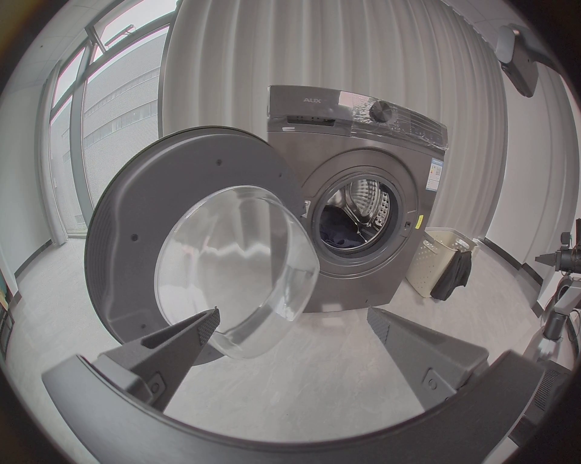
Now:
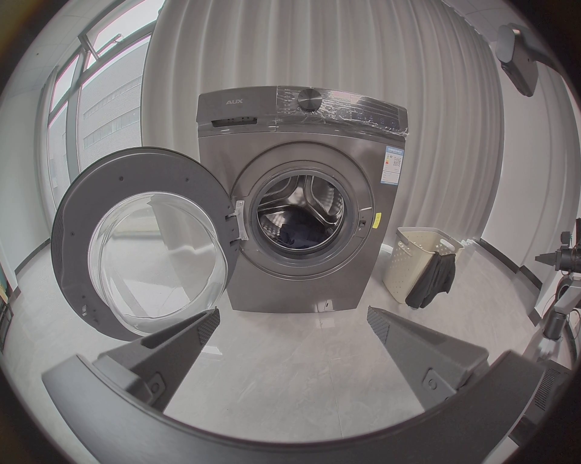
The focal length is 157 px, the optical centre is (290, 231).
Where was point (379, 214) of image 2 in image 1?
[421, 216]
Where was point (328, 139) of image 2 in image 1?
[392, 148]
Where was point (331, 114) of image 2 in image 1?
[396, 127]
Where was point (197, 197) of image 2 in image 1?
[284, 195]
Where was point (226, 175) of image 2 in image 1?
[296, 174]
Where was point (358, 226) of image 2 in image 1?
[404, 226]
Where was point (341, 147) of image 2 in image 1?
[400, 156]
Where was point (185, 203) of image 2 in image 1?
[275, 201]
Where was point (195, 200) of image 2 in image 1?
[282, 198]
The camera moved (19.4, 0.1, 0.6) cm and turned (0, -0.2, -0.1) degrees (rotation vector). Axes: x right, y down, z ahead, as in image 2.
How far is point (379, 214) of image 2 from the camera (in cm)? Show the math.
Same point in image 1: (421, 216)
Lens distortion: too large to triangulate
Depth by eye ~ 46.1 cm
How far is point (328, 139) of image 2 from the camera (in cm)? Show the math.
Same point in image 1: (392, 148)
Lens distortion: too large to triangulate
Depth by eye ~ 36.2 cm
